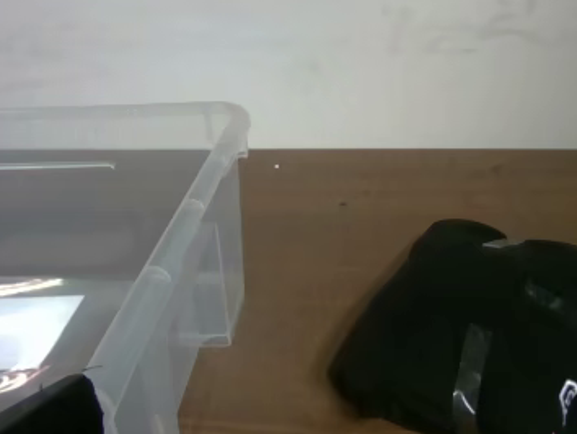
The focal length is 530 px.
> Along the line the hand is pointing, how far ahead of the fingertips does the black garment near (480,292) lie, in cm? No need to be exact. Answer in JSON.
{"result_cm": 19}
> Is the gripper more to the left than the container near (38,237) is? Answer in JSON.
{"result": false}
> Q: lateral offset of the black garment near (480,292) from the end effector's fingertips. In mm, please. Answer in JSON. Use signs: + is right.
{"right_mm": 74}
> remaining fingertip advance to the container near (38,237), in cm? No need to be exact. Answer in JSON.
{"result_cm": 28}
